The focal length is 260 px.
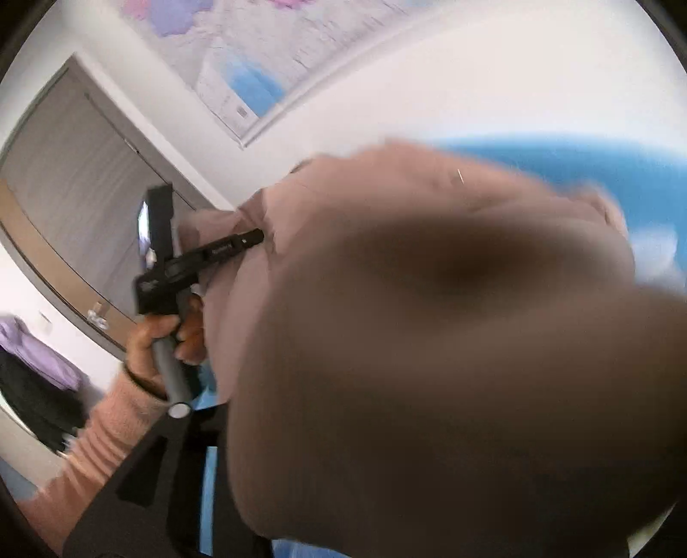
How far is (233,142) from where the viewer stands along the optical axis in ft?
1.498

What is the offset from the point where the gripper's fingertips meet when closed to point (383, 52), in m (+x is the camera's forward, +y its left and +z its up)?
(0.011, -0.026, 0.202)

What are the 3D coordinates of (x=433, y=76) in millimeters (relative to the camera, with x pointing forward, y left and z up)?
(137, -60, 141)

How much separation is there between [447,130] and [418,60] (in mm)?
61

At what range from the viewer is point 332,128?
0.848 feet

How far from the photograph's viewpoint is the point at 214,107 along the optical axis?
0.361 meters

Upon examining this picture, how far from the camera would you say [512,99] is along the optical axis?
0.372 ft

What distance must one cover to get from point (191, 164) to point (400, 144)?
3.524 ft

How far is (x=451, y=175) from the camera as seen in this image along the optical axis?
16.6 centimetres

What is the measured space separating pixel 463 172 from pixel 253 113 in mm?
315

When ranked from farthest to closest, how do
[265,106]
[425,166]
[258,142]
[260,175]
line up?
[260,175] → [258,142] → [265,106] → [425,166]

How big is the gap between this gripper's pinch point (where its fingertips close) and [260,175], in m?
0.510

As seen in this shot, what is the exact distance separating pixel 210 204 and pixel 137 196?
0.364 m

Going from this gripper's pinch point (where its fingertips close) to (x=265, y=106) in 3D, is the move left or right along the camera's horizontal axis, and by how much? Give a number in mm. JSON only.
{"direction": "left", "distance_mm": 108}

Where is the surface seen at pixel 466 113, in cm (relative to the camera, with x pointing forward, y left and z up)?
(14.9, -8.6, 11.8)

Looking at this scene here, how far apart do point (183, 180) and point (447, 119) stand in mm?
1174

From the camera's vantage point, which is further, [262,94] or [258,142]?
[258,142]

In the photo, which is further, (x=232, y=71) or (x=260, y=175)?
(x=260, y=175)

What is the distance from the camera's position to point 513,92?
0.108m

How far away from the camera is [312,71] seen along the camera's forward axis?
0.194 meters

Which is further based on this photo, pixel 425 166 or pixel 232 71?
pixel 232 71

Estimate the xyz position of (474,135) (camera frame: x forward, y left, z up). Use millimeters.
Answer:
(159, -95, 105)

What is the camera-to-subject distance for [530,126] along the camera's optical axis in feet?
0.393

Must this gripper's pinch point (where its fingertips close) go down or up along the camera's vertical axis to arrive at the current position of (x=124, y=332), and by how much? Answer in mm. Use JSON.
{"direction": "down", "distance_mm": 213}

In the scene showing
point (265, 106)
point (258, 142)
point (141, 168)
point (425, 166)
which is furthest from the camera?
point (141, 168)

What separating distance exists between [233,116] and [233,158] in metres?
0.193

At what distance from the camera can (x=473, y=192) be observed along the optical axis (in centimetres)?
15.2
